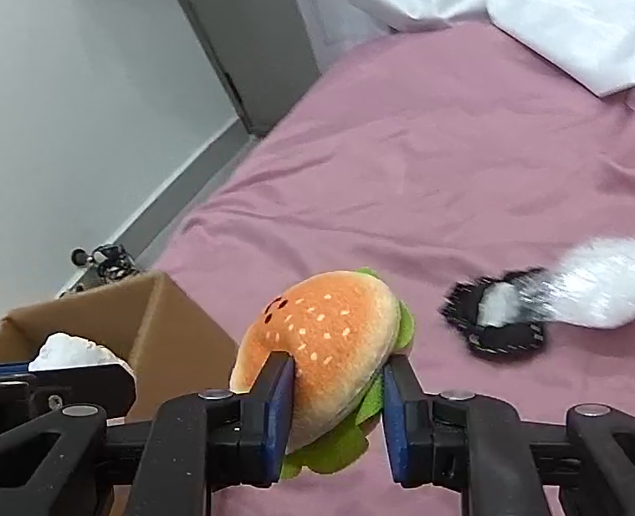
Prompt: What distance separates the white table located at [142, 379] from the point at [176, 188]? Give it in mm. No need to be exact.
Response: No white table in this image.

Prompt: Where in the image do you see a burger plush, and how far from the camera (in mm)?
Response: [328, 348], 144 mm

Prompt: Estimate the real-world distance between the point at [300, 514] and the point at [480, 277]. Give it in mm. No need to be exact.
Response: 173 mm.

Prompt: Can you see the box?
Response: Yes.

